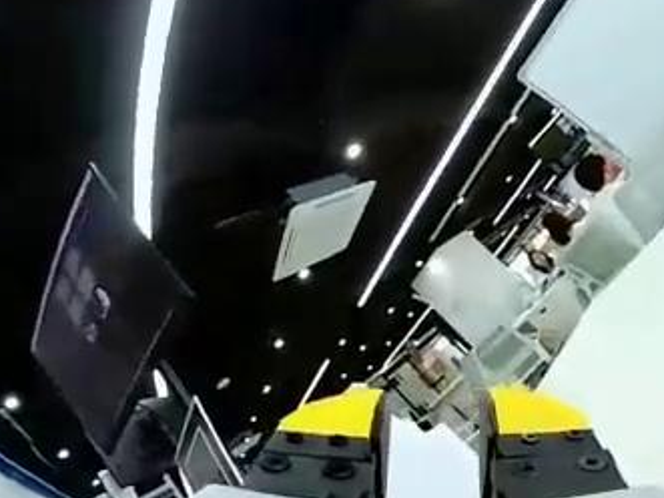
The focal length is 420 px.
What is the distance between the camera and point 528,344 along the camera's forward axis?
10.142 feet

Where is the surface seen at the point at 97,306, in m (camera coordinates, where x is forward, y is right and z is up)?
(0.782, -0.497, -0.128)

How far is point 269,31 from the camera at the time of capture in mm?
2384

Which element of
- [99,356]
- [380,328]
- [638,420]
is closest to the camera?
[638,420]

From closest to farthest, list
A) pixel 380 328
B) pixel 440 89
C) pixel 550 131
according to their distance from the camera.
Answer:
pixel 550 131 < pixel 440 89 < pixel 380 328

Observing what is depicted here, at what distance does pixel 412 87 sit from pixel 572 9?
2.691 m

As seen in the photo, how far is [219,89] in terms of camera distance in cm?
251.4

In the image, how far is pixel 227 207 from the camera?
334.6 centimetres

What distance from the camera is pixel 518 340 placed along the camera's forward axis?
3136 millimetres

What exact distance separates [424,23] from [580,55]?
7.841ft

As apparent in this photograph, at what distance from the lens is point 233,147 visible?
2.938 meters

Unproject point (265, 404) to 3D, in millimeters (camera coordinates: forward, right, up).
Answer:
(5969, -1065, -2297)

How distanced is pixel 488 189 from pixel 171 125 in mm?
4252

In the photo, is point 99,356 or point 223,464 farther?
point 99,356

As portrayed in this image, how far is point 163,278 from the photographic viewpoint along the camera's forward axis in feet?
2.321

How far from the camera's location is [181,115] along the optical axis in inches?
98.14

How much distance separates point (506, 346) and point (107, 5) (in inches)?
143.80

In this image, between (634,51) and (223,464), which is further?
(634,51)

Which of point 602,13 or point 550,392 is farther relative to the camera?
point 602,13

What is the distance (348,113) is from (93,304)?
2908 mm

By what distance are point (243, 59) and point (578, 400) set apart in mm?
2587

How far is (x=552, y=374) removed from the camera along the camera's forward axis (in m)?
0.698

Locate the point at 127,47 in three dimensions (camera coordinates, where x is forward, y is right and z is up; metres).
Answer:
(2.016, -1.236, 1.069)
